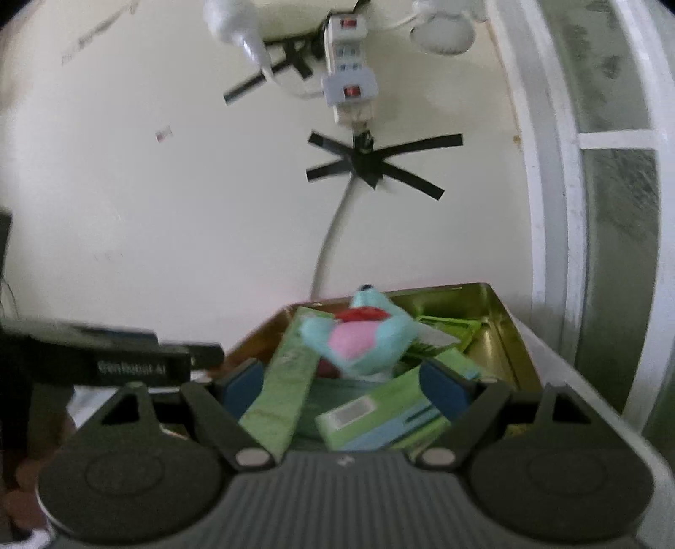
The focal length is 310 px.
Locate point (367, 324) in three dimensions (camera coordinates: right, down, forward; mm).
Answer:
(18, 23, 242)

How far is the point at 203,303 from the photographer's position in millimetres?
492

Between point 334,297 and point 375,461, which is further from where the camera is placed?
point 334,297

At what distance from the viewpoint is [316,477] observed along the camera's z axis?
0.05 m

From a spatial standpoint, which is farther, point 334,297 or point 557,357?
point 334,297

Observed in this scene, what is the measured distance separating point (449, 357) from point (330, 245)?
26.9cm

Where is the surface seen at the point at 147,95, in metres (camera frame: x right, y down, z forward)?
(-0.333, -0.335, 0.373)

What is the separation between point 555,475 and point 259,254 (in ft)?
1.51

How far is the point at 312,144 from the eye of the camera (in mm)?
404

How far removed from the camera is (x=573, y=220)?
1.179 ft

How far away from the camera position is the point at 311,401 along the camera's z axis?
0.875 ft

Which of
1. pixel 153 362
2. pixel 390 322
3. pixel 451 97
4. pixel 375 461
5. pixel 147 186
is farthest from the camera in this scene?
pixel 147 186

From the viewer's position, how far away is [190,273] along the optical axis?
0.47m

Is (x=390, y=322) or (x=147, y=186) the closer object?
(x=390, y=322)

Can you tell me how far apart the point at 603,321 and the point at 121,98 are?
863 millimetres

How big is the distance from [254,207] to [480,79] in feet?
1.30

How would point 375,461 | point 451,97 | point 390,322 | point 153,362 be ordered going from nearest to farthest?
point 375,461 → point 153,362 → point 390,322 → point 451,97

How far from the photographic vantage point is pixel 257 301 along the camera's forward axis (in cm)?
48.6

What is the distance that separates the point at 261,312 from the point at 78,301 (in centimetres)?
45.8

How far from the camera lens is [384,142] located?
401 millimetres

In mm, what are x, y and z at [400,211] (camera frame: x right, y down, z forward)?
(80, -117, 432)

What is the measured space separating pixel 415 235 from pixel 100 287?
1.975 feet

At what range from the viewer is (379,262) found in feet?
1.50
